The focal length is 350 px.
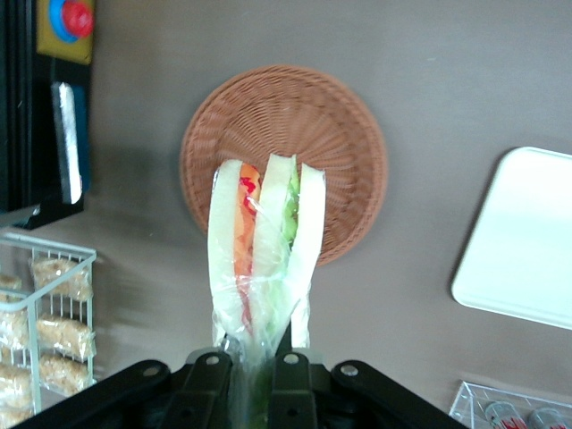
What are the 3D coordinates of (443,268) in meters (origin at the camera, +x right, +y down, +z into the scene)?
(0.254, 0.081, 0.565)

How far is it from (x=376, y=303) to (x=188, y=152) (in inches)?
15.51

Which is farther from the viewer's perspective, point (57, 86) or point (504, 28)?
point (504, 28)

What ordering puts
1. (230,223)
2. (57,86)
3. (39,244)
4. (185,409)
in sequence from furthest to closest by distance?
(39,244)
(57,86)
(230,223)
(185,409)

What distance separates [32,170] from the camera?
43.7cm

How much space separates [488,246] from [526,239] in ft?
0.19

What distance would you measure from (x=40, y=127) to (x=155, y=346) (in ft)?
1.43

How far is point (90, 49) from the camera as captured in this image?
49.2 centimetres

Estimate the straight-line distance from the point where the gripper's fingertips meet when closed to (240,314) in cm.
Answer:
3.6

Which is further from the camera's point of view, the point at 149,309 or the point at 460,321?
the point at 149,309

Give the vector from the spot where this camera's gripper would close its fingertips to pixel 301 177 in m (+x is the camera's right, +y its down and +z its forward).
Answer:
(0.019, -0.073, 0.005)

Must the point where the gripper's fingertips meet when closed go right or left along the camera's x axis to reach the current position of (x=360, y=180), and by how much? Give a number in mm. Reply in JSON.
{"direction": "right", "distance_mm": 118}

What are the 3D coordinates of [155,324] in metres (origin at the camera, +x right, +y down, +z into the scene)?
(-0.251, 0.201, 0.656)

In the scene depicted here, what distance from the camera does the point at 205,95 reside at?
1.694 feet

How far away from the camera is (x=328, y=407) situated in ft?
0.35

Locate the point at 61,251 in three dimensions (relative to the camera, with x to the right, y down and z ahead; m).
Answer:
(-0.401, 0.057, 0.608)

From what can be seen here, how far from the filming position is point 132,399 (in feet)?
0.32

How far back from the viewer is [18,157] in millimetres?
424

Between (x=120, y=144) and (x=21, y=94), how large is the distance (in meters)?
0.16

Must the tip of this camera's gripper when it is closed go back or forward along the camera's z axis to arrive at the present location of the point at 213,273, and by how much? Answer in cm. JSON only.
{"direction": "back", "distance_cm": 2.4}

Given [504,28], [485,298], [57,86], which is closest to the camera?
[57,86]

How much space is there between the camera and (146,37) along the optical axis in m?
0.50

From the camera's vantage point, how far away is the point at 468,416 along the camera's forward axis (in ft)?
2.12

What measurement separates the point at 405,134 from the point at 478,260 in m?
0.24

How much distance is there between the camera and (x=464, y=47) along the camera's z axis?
0.47 metres

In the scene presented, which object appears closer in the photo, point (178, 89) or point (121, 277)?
point (178, 89)

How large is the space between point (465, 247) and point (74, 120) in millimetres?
596
